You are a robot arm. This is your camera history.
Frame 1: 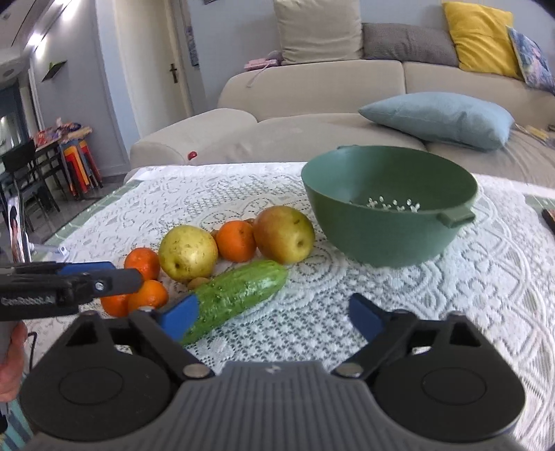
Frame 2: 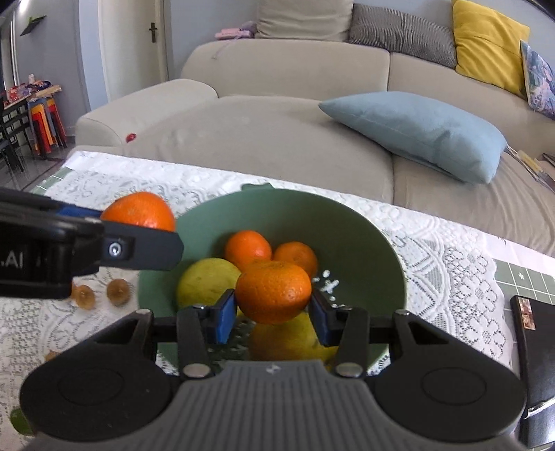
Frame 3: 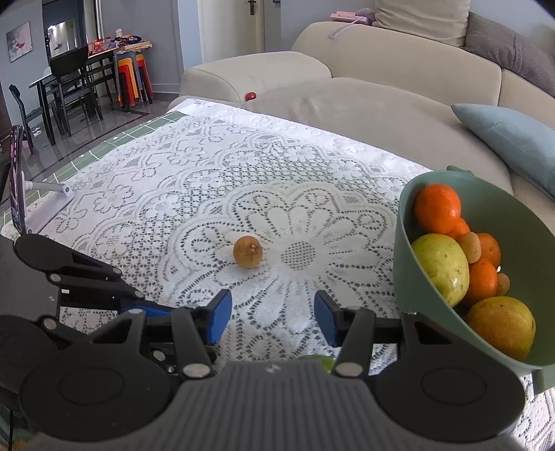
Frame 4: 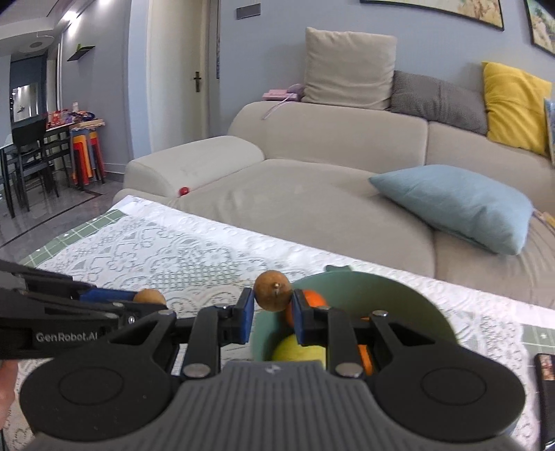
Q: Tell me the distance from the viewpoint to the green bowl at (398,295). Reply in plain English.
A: The z-distance from the camera to the green bowl at (398,295) is 26.7 cm.
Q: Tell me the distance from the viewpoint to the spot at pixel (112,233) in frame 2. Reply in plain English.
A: The camera is separated from the spot at pixel (112,233) in frame 2 by 7.8 cm.
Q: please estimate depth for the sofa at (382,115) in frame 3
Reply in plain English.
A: From where the picture was taken, the sofa at (382,115) in frame 3 is about 53.2 cm away.
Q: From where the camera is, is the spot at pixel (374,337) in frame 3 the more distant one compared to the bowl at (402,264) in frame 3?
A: No
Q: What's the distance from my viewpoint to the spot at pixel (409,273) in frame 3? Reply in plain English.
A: The camera's distance to the spot at pixel (409,273) in frame 3 comes out to 13.9 cm.
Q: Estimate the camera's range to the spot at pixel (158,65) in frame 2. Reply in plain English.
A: From where the picture was taken, the spot at pixel (158,65) in frame 2 is about 229.9 cm away.
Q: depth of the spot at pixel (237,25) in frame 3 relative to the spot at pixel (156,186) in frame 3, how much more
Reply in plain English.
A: Taking the spot at pixel (156,186) in frame 3 as the reference, the spot at pixel (237,25) in frame 3 is farther away by 171.5 cm.
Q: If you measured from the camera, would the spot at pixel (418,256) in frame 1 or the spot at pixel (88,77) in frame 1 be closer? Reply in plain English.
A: The spot at pixel (418,256) in frame 1 and the spot at pixel (88,77) in frame 1 differ in depth, and the closer of them is the spot at pixel (418,256) in frame 1.
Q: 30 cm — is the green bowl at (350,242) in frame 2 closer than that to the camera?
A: Yes
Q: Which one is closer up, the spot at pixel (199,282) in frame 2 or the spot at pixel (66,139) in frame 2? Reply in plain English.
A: Between the spot at pixel (199,282) in frame 2 and the spot at pixel (66,139) in frame 2, the one that comes first in depth is the spot at pixel (199,282) in frame 2.
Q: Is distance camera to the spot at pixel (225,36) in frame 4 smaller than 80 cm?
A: No
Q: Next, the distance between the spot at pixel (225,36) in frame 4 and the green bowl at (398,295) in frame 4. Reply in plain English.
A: The segment joining the spot at pixel (225,36) in frame 4 and the green bowl at (398,295) in frame 4 has a length of 175.2 cm.
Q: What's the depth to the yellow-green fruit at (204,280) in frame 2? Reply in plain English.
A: From the look of it, the yellow-green fruit at (204,280) in frame 2 is 19.5 cm from the camera.
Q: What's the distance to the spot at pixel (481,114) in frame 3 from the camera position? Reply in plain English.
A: The estimated depth of the spot at pixel (481,114) in frame 3 from the camera is 42.7 cm.
